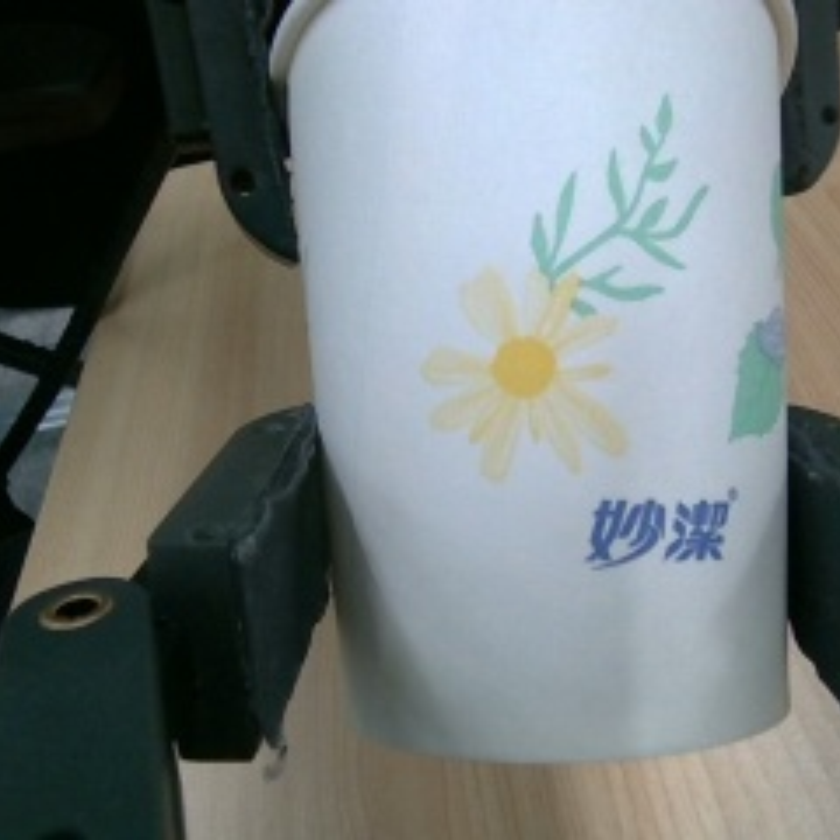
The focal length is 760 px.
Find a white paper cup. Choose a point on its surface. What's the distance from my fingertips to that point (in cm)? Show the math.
Where the fingertips would meet: pixel (541, 464), depth: about 11.2 cm
White paper cup: pixel (537, 145), depth: about 7.3 cm
Forward = object depth - fingertip depth = 7.3 - 11.2 = -3.9 cm
Right of the fingertips: about -0.3 cm
Down from the fingertips: about -3.3 cm
Straight-line distance = sqrt(forward^2 + right^2 + down^2) = sqrt((-3.9)^2 + (-0.3)^2 + (-3.3)^2) = 5.1 cm
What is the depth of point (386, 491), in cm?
8.1
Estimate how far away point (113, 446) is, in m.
0.299
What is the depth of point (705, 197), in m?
0.076
